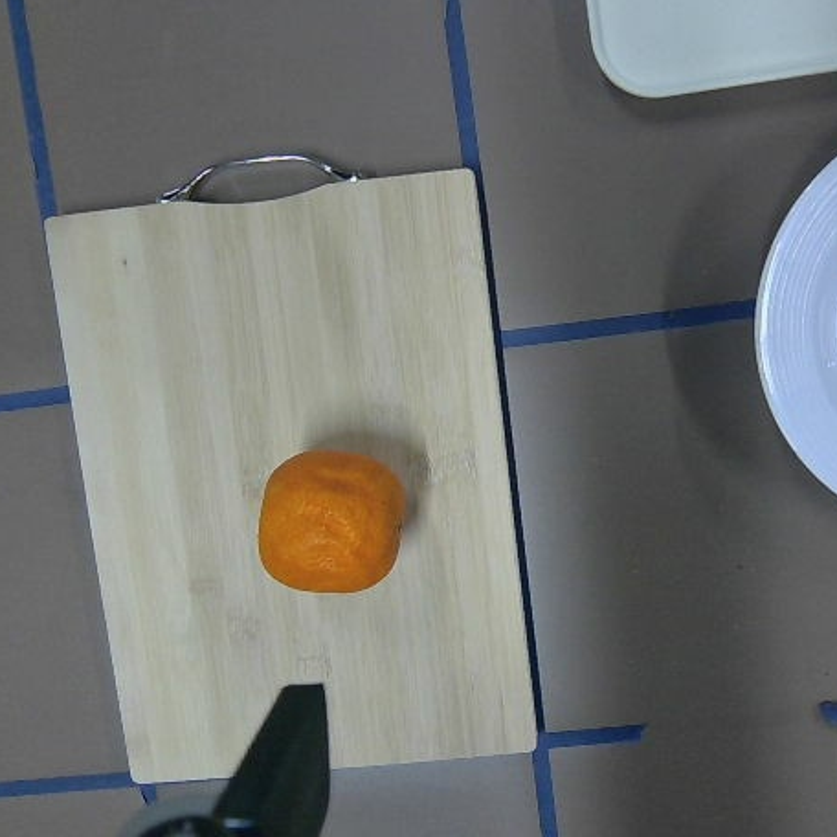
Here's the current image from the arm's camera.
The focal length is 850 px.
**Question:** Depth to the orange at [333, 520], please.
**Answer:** 41.4 cm

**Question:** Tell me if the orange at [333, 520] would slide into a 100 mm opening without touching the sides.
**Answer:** yes

